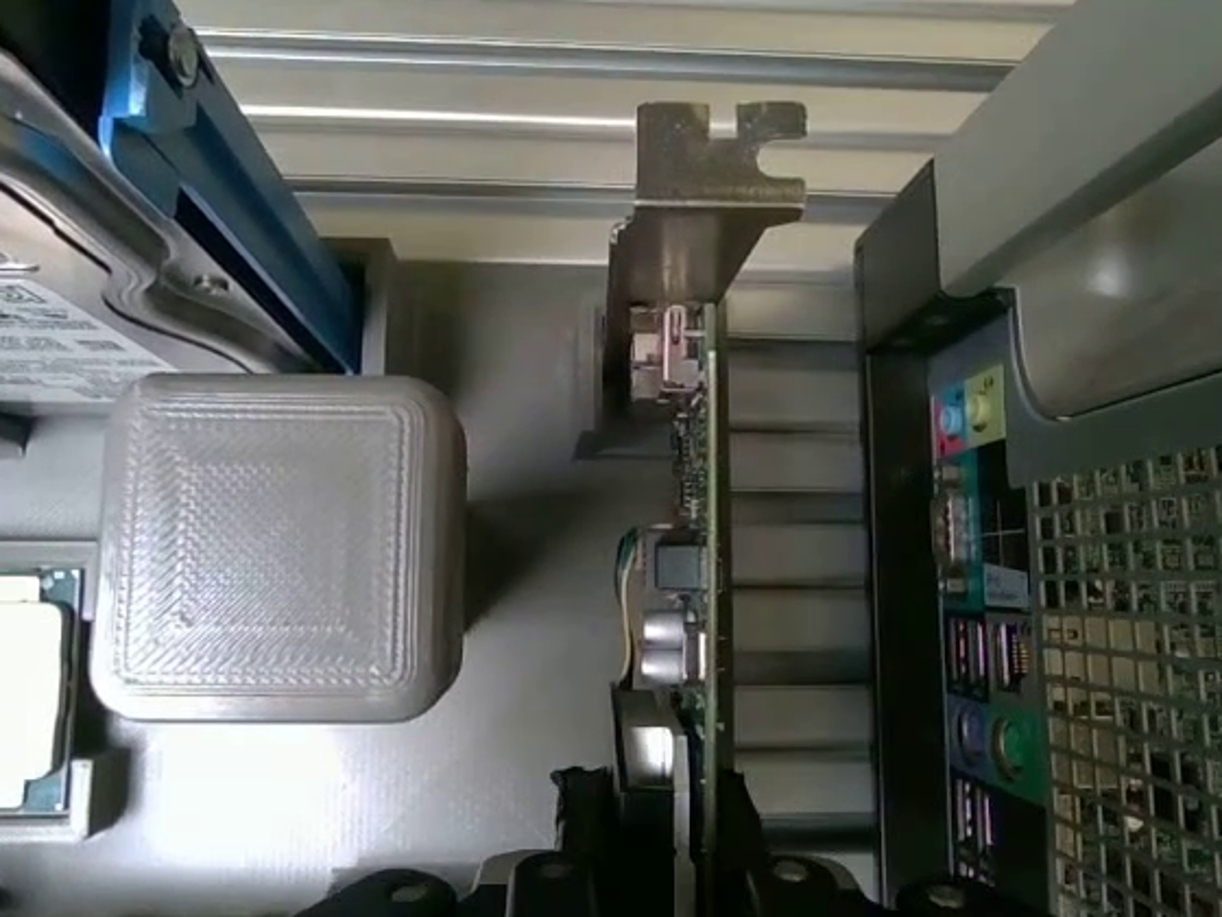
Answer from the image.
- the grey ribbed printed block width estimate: 29mm.
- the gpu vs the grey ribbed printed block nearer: The grey ribbed printed block.
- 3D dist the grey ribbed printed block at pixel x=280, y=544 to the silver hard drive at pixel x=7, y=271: 71mm.
